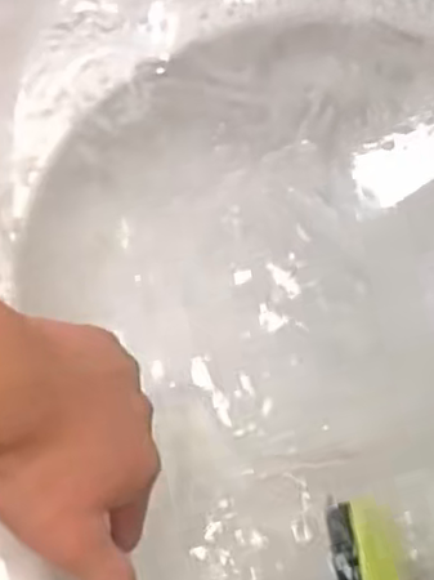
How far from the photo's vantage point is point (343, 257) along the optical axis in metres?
0.477

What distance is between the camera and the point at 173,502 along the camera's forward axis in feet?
1.598

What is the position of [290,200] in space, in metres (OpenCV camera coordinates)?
(0.040, -0.049, 0.476)

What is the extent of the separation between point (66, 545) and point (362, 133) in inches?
9.88

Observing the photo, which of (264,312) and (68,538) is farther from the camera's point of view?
(264,312)

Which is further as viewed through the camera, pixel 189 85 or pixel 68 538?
pixel 189 85

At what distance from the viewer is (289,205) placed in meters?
0.476

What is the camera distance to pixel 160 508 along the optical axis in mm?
486

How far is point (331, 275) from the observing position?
480 mm

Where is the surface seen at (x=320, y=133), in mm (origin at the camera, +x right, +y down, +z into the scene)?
(56, -85, 466)

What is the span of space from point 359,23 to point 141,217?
15.9 centimetres

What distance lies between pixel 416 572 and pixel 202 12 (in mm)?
314

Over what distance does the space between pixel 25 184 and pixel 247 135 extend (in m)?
0.121

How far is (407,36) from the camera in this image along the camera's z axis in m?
0.453

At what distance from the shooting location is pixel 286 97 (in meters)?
0.464

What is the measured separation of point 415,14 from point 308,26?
58mm

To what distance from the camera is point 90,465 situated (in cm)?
35.1

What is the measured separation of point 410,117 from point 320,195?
0.210ft

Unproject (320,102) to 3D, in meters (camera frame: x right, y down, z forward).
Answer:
(0.056, -0.101, 0.462)

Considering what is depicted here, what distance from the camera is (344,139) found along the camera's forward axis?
465mm

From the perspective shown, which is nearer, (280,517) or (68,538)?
(68,538)
